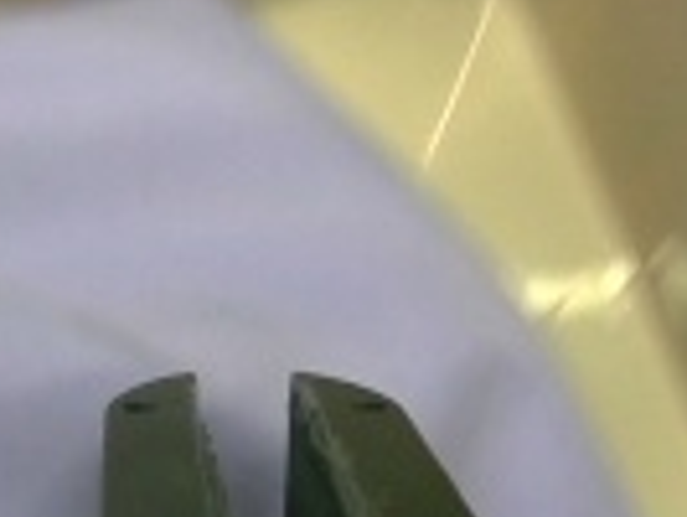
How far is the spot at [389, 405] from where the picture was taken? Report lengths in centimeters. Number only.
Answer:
10.0
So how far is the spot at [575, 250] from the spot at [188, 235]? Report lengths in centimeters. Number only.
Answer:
6.4
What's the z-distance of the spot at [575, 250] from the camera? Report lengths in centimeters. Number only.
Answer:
18.8
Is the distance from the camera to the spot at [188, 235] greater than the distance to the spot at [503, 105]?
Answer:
no
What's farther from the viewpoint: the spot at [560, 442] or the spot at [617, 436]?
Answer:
spot at [617, 436]
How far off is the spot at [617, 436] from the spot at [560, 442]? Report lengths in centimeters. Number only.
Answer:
3.7
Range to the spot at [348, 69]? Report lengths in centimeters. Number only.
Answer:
19.5
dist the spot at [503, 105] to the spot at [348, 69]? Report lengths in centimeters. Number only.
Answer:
2.6
